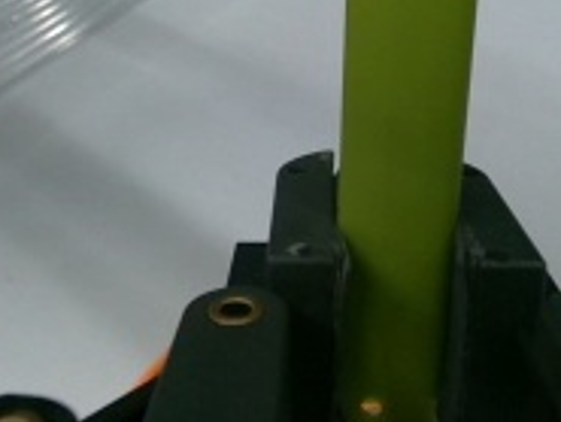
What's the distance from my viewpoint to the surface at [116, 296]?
22.0 centimetres

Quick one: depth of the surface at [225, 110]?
26.9 centimetres

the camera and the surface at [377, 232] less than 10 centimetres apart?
yes

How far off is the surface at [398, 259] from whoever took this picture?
8.4 centimetres

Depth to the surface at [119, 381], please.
20.0 centimetres

